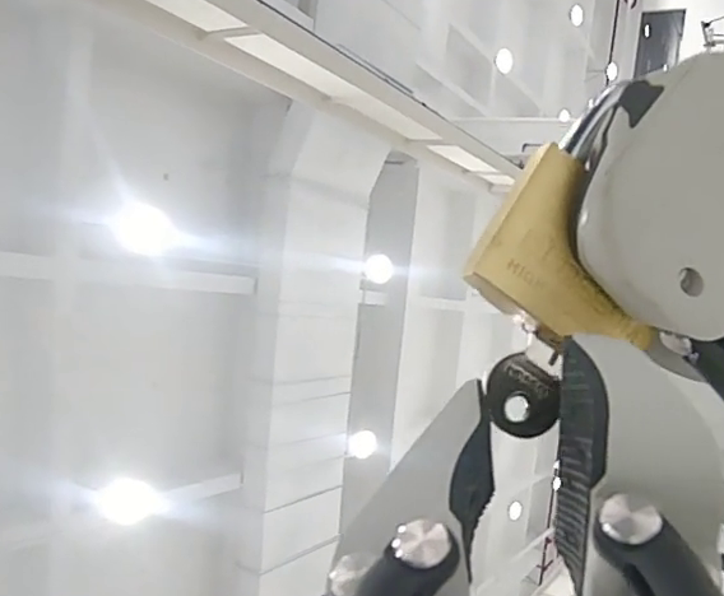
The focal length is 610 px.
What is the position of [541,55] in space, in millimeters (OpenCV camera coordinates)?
(1762, -2406, 6037)

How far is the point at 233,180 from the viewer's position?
3.838 metres

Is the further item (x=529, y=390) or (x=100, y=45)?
(x=100, y=45)

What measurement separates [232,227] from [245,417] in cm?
115.3

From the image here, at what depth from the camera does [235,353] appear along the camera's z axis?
3.922 m

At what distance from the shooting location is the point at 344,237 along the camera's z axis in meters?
4.296

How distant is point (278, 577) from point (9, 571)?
161.2 centimetres

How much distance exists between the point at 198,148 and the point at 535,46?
386.0cm

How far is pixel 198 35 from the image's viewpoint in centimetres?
324.2

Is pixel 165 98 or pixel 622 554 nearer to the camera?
pixel 622 554

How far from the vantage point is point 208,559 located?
3.933 meters

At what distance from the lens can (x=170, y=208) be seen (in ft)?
11.500

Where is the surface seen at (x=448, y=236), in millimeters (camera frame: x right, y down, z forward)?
(742, -541, 5183)

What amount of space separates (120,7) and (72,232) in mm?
1005

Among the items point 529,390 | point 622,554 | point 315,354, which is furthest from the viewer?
point 315,354

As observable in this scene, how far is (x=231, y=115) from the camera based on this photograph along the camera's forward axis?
12.397 feet

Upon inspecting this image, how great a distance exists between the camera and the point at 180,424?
3.668 m

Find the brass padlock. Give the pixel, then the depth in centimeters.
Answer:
[528,241], 13.5 centimeters
